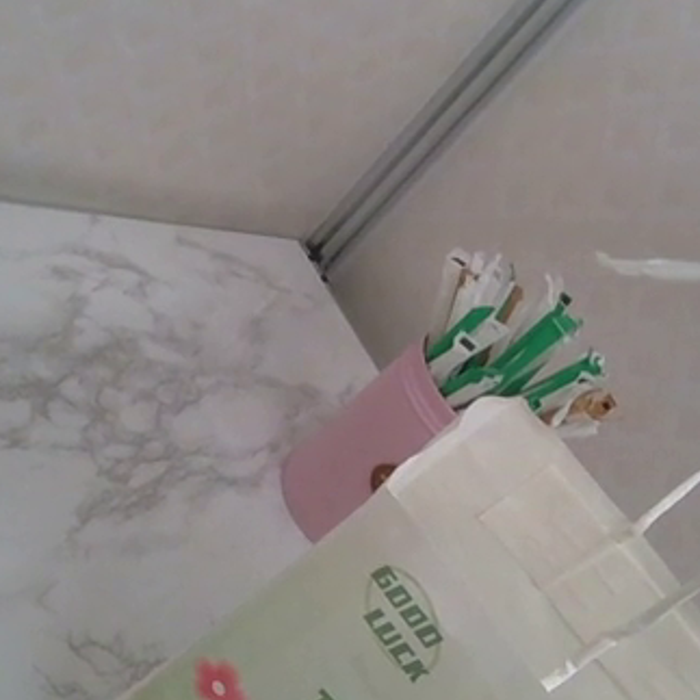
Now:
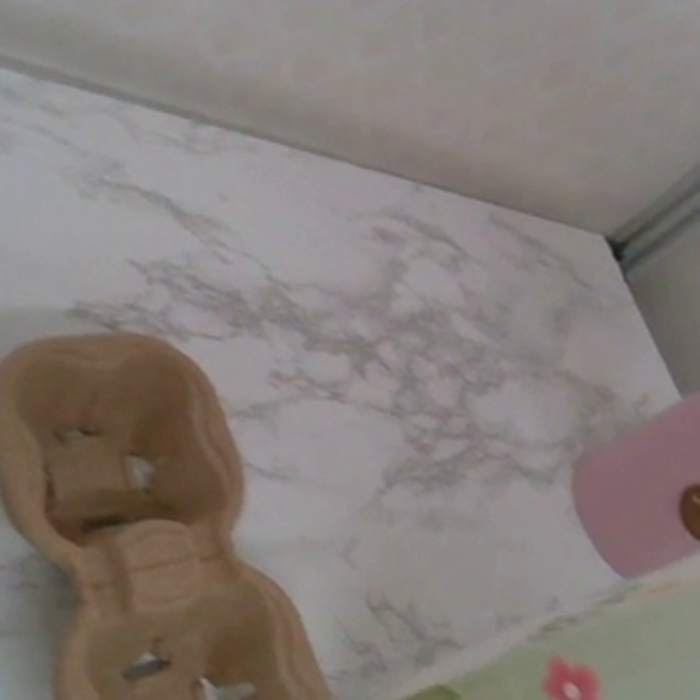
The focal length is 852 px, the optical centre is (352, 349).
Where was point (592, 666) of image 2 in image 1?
[230, 661]
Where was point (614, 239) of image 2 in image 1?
[310, 242]
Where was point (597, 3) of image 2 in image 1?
[233, 26]
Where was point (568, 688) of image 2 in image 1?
[216, 685]
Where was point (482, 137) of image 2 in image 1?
[153, 162]
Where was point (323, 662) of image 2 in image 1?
out of view
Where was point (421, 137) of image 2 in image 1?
[90, 168]
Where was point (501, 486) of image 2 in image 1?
[206, 499]
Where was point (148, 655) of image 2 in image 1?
out of view
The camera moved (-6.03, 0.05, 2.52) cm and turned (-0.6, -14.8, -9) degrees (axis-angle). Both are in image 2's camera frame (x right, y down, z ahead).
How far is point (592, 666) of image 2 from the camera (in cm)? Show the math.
Same point in image 1: (230, 661)
Lens distortion: small
Corrected for the turn = (230, 661) rotated by (0.6, 14.8, 9) degrees = (404, 642)
Disparity in x = 404 − 592 = -188 px
Pixels from centre = 404 − 352 = 52 px
Depth = (focal length × move right − pixels from centre × move ahead) ÷ disparity = (852 × (-6.03) − 52 × 2.52) ÷ (-188) = (-5137.56 − 131.04) ÷ (-188) = -5268.6 ÷ (-188) = 28.0 cm
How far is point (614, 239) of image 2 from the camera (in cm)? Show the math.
Same point in image 1: (310, 242)
Lens distortion: small
Corrected for the turn = (310, 242) rotated by (0.6, 14.8, 9) degrees = (551, 243)
Disparity in x = 551 − 614 = -63 px
Pixels from centre = 551 − 352 = 199 px
Depth = (focal length × move right − pixels from centre × move ahead) ÷ disparity = (852 × (-6.03) − 199 × 2.52) ÷ (-63) = (-5137.56 − 501.48) ÷ (-63) = -5639.04 ÷ (-63) = 89.5 cm
